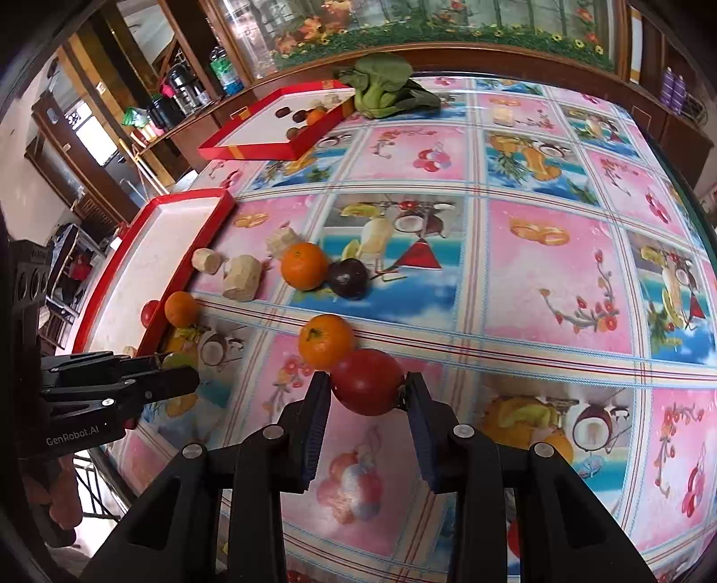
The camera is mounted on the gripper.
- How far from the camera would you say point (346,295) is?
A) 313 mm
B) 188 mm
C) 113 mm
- B)
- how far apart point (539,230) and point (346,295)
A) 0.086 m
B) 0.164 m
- B)
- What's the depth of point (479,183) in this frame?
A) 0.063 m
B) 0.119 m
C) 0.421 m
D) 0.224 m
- D)
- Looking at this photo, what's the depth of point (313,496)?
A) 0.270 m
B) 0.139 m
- B)
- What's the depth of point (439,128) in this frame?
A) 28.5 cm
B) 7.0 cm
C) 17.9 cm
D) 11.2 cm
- A)
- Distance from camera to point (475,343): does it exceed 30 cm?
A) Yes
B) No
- B)
